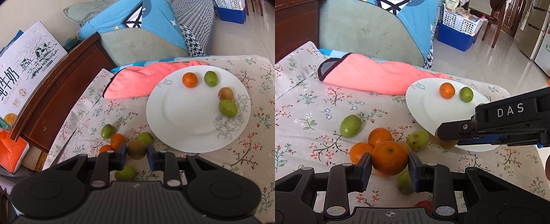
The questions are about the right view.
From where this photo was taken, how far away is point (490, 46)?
approx. 93.1 inches

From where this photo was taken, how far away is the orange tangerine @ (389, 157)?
approx. 5.4 inches

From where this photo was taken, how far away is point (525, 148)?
approx. 12.9 inches

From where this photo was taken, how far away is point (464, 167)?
approx. 10.1 inches

